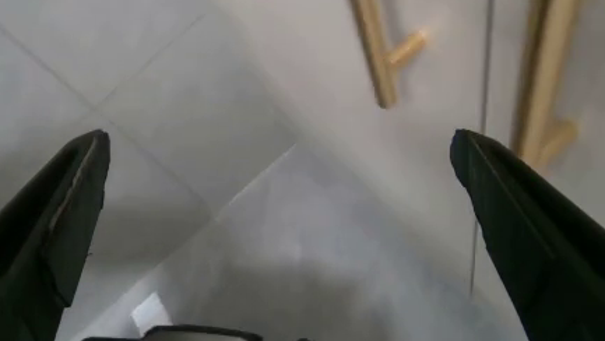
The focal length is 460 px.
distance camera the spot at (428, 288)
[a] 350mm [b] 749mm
[b] 749mm
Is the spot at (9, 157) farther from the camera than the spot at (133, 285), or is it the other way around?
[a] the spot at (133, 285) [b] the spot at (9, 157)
[a] the spot at (133, 285)
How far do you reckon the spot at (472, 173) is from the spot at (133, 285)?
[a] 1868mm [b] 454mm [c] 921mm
[c] 921mm
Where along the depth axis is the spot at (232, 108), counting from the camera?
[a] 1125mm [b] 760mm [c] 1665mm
[b] 760mm
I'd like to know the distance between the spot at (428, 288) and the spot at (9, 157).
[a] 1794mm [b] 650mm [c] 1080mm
[b] 650mm
